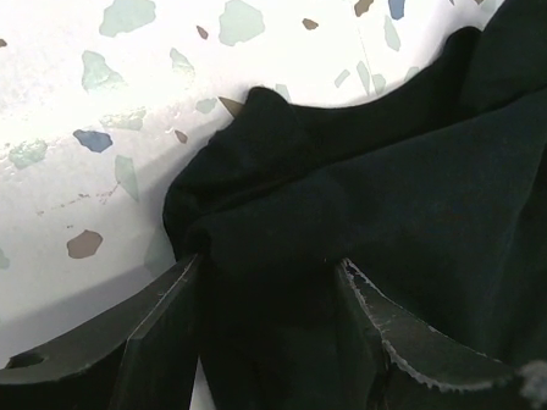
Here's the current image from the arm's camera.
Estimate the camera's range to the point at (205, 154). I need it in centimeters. About 16.1 centimeters
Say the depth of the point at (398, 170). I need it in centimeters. About 18.8 centimeters
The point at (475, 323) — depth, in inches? About 8.4 inches
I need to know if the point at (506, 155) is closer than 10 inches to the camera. Yep
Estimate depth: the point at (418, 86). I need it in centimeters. About 22.4 centimeters
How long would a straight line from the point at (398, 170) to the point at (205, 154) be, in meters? About 0.078 meters
